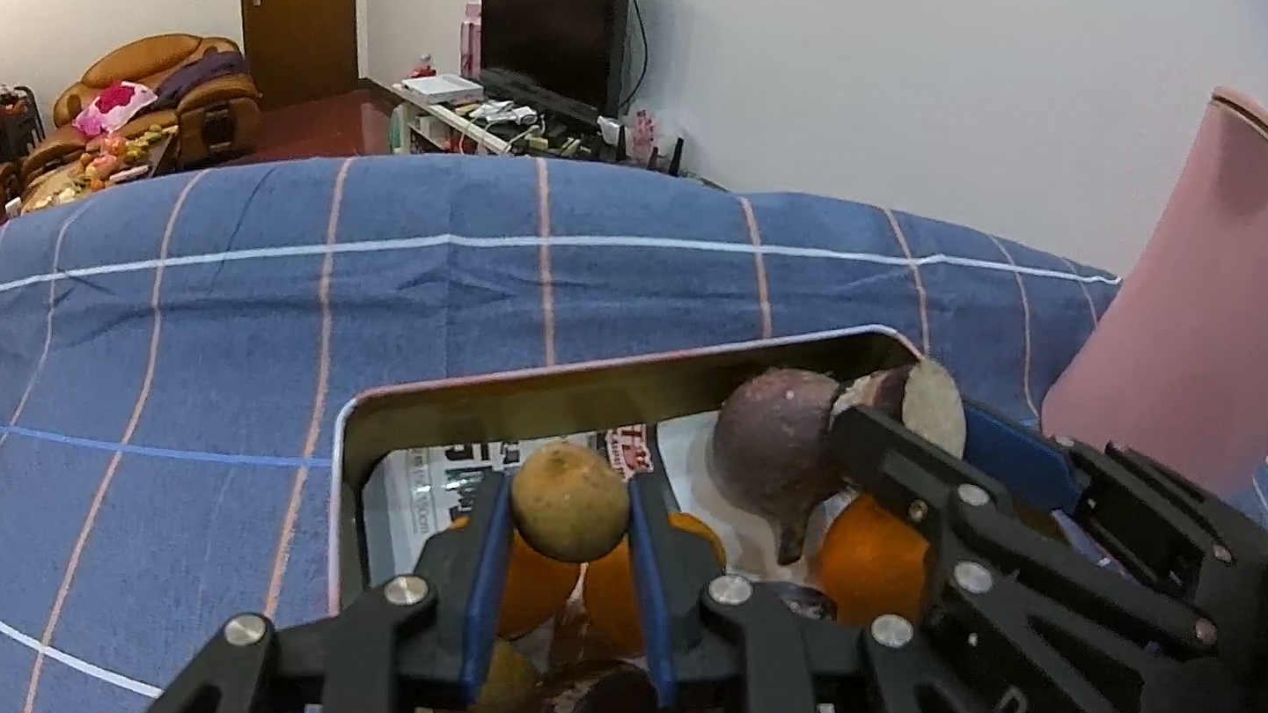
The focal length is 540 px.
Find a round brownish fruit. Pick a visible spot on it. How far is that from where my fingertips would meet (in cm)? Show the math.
Where the fingertips would meet: pixel (567, 494), depth: about 13.1 cm
Round brownish fruit: pixel (571, 504), depth: about 10.4 cm
Ahead = object depth - fingertip depth = 10.4 - 13.1 = -2.7 cm
Right of the fingertips: about 0.1 cm
Down from the fingertips: about -0.5 cm
Distance = sqrt(ahead^2 + right^2 + down^2) = sqrt((-2.7)^2 + 0.1^2 + (-0.5)^2) = 2.7 cm
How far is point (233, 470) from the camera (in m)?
0.165
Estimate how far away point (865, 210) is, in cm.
23.9
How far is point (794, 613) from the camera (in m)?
0.070
